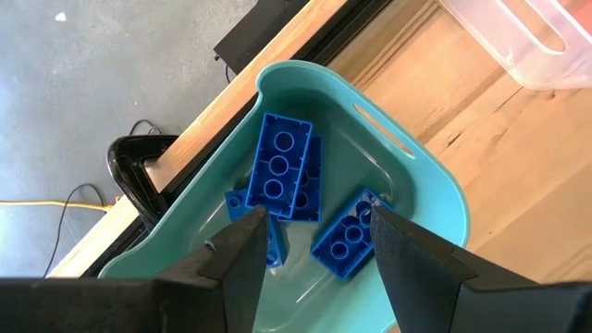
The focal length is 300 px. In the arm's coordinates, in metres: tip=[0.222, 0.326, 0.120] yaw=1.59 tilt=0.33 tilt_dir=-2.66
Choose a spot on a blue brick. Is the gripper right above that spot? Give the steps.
Blue brick: pixel (307, 207)
Where the gripper would land: (336, 184)
Gap right in the image ≈ -0.019 m
Gap up in the image ≈ -0.015 m
Image right, in the arm's axes = (cos(yaw), sin(yaw)) = (cos(1.59), sin(1.59)) = (-0.019, 1.000)
Image up, in the arm's axes = (-sin(yaw), cos(yaw)) = (-1.000, -0.019)
Move = gap right · image right + gap up · image up = -0.019 · (-0.019, 1.000) + (-0.015) · (-1.000, -0.019) = (0.015, -0.019) m
Target = tip + move = (0.222, 0.326) + (0.015, -0.019) = (0.237, 0.307) m
Distance to move = √(0.015² + (-0.019)²) = 0.024 m
Lined up (within 0.02 m)? 0.024 ≥ 0.02, so no
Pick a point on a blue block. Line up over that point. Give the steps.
Blue block: pixel (284, 137)
Where the gripper would land: (336, 184)
Gap right in the image ≈ -0.032 m
Gap up in the image ≈ 0.035 m
Image right, in the arm's axes = (cos(yaw), sin(yaw)) = (cos(1.59), sin(1.59)) = (-0.019, 1.000)
Image up, in the arm's axes = (-sin(yaw), cos(yaw)) = (-1.000, -0.019)
Move = gap right · image right + gap up · image up = -0.032 · (-0.019, 1.000) + 0.035 · (-1.000, -0.019) = (-0.034, -0.033) m
Target = tip + move = (0.222, 0.326) + (-0.034, -0.033) = (0.188, 0.293) m
Distance to move = √((-0.034)² + (-0.033)²) = 0.047 m
Lined up to begin with (within 0.02 m)? 0.047 ≥ 0.02, so no
